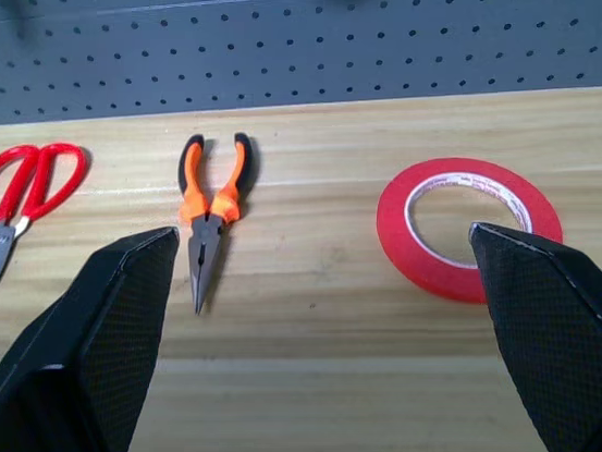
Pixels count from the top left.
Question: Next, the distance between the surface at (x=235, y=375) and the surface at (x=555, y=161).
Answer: About 27.5 cm.

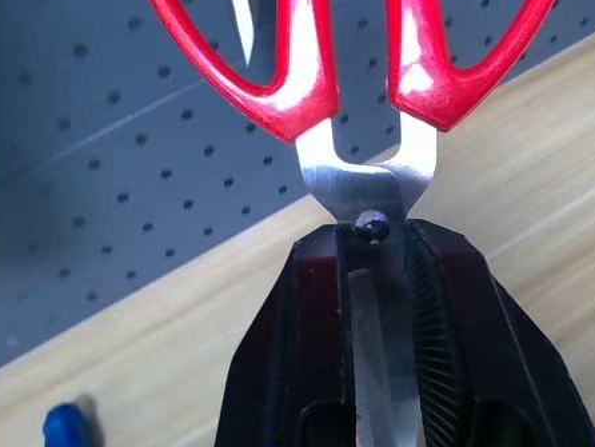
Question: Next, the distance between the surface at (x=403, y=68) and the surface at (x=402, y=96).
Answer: About 0.5 cm.

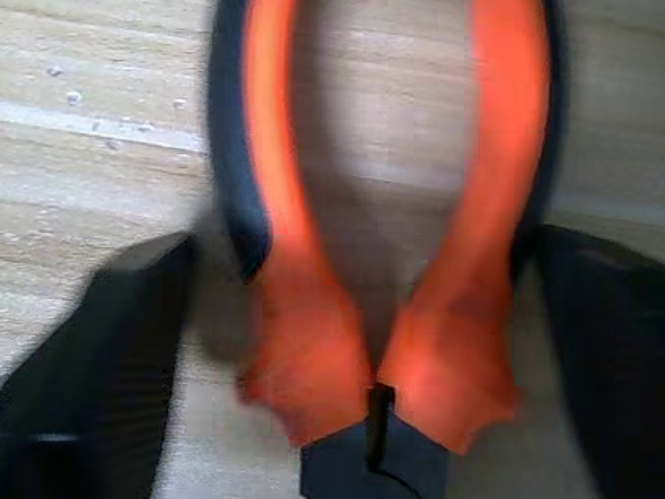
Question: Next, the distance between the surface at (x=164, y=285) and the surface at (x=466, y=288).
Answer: About 4.4 cm.

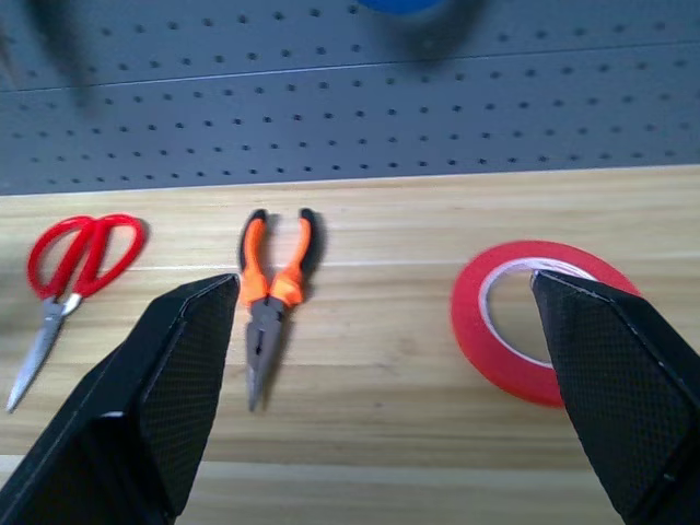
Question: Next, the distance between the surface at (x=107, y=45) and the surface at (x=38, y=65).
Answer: About 5.9 cm.

